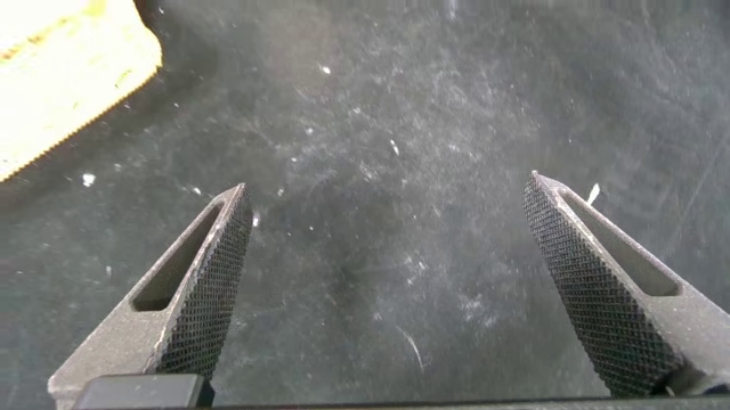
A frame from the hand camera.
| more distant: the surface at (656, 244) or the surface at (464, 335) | the surface at (656, 244) |
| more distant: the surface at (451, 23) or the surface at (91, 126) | the surface at (451, 23) |
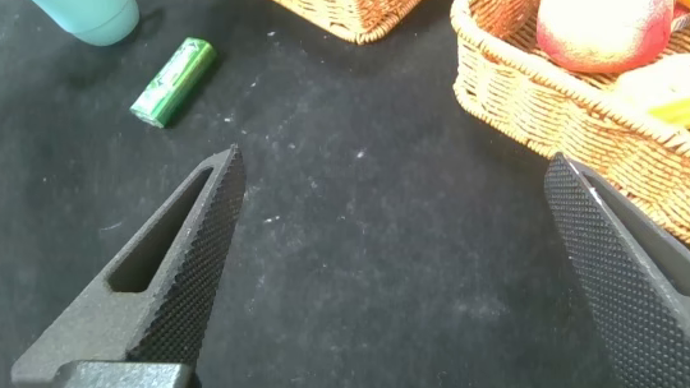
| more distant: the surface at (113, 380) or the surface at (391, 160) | the surface at (391, 160) |
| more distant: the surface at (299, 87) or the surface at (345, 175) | the surface at (299, 87) |
